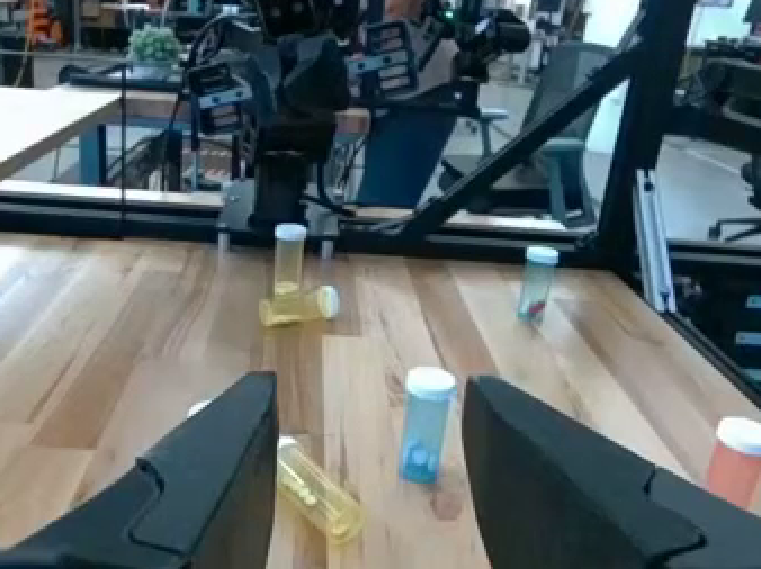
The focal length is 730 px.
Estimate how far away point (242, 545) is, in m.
0.075
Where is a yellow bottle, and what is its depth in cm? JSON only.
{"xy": [309, 306], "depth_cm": 59.2}
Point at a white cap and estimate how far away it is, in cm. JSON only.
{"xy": [746, 435], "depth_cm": 36.4}
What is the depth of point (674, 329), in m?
0.635
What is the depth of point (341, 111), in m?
0.612
